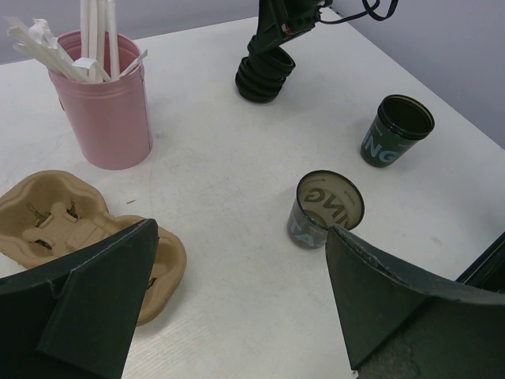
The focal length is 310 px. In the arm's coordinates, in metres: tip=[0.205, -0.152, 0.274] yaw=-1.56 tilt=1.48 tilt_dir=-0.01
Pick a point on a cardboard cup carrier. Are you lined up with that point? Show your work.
Cardboard cup carrier: pixel (55, 222)
Going straight down, the gripper lands at: (206, 331)
Error right in the image ≈ -0.193 m
Error up in the image ≈ 0.107 m
Image right, in the arm's axes = (cos(yaw), sin(yaw)) = (cos(-1.56), sin(-1.56)) = (0.011, -1.000)
Image up, in the arm's axes = (-sin(yaw), cos(yaw)) = (1.000, 0.011)
Move = error right × image right + error up × image up = -0.193 × (0.011, -1.000) + 0.107 × (1.000, 0.011) = (0.105, 0.194) m
New position = tip + move = (0.205, -0.152) + (0.105, 0.194) = (0.310, 0.042) m
Distance to move = √(0.105² + 0.194²) = 0.221 m
Lined up (within 0.02 m)? 0.221 ≥ 0.02, so no
